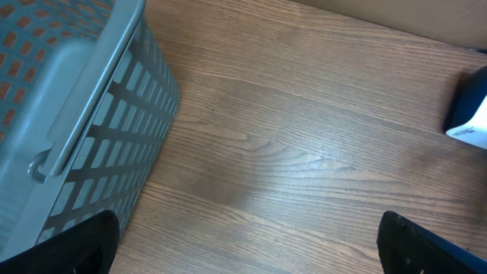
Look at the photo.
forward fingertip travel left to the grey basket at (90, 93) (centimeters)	8
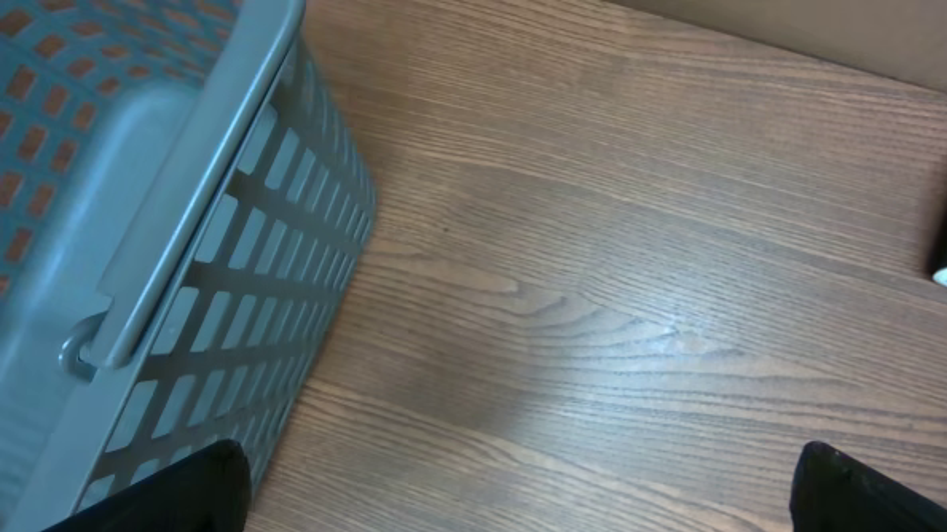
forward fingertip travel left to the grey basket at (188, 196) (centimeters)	8
